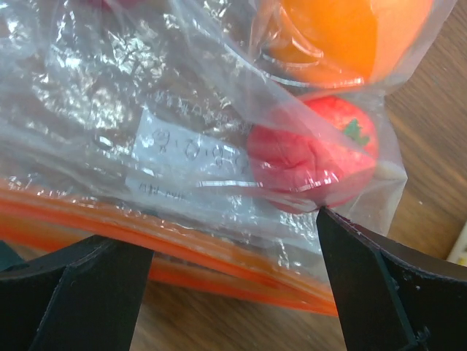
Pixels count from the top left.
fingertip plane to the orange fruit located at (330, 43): 70 mm
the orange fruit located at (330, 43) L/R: Right
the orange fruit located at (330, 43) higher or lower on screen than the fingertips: Higher
